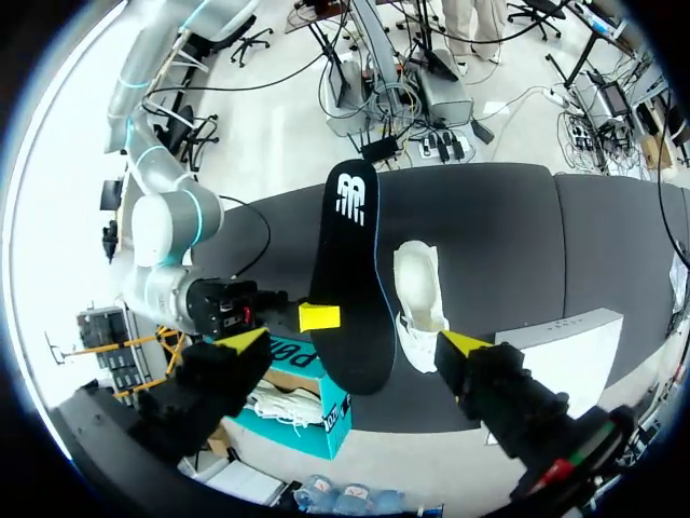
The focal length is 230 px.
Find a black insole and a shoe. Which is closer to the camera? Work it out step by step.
Black insole: at (356, 351), depth ≈ 21.8 cm
Shoe: at (415, 259), depth ≈ 39.6 cm
Depths: 21.8 < 39.6
Closer to the camera: black insole
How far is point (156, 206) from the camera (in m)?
0.236
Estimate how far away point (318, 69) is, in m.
1.416
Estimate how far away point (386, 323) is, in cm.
21.0
